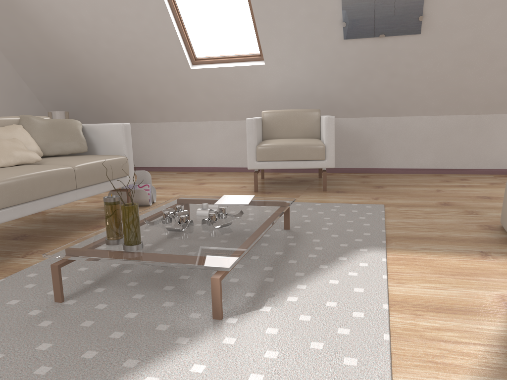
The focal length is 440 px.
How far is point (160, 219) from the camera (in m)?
2.004
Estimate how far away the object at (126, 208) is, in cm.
161.4
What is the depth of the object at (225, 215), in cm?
210.6
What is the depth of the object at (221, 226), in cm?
195.4
